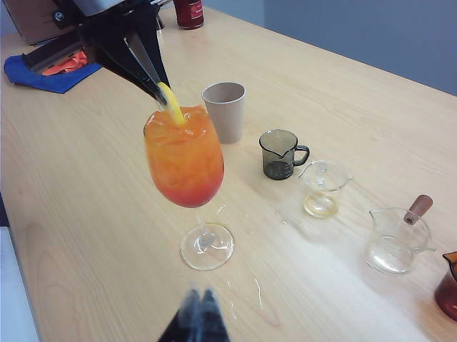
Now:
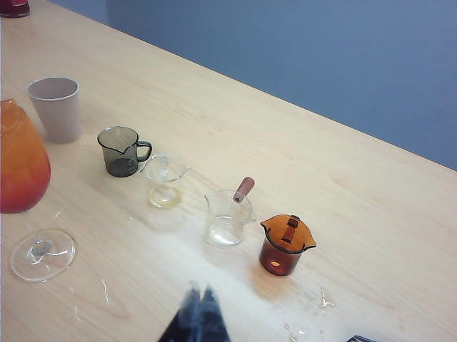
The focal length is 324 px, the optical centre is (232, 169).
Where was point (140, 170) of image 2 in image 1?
[298, 176]
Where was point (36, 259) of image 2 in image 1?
[201, 249]
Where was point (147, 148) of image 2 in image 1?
[304, 153]
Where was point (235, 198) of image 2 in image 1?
[406, 218]
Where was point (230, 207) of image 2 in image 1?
[400, 228]
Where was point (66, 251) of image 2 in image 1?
[226, 247]
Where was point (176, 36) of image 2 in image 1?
[333, 33]
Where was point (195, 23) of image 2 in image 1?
[356, 17]
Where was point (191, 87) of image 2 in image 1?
[353, 88]
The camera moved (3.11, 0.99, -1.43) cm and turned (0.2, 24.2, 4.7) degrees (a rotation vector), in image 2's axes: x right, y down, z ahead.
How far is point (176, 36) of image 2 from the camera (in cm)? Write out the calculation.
Match in image 1: (333, 33)
Lens distortion: small
Without the rotation = (333, 33) rotated by (-0.2, -24.2, -4.7) degrees = (182, 37)
Parallax in x = 182 − 176 = 6 px, too small to triangulate
Estimated depth ≈ 173.7 cm
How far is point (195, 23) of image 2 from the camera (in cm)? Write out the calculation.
Match in image 1: (356, 17)
Lens distortion: small
Without the rotation = (356, 17) rotated by (-0.2, -24.2, -4.7) degrees = (202, 23)
Parallax in x = 202 − 195 = 7 px, too small to triangulate
Estimated depth ≈ 162.4 cm
